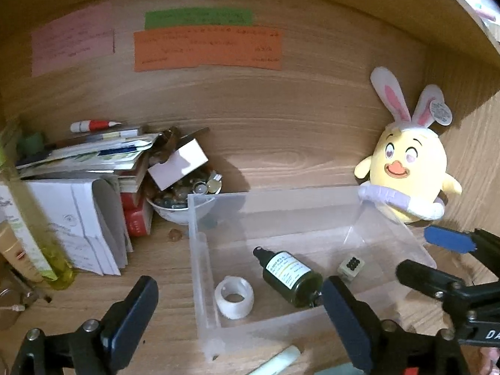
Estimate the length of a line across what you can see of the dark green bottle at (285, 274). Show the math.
Real size ≈ 3.8 cm
Edges: (275, 290), (297, 259)
Size in the image = √((297 - 275)² + (290 - 259)²) = 38 px
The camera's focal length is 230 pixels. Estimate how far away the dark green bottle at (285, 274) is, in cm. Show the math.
Distance from the camera = focal length × real size / size in the image = 230 × 3.8 / 38 = 23.0 cm
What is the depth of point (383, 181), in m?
0.332
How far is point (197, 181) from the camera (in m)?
0.312
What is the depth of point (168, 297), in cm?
23.8
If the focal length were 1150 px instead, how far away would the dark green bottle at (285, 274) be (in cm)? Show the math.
Distance from the camera = focal length × real size / size in the image = 1150 × 3.8 / 38 = 115.0 cm
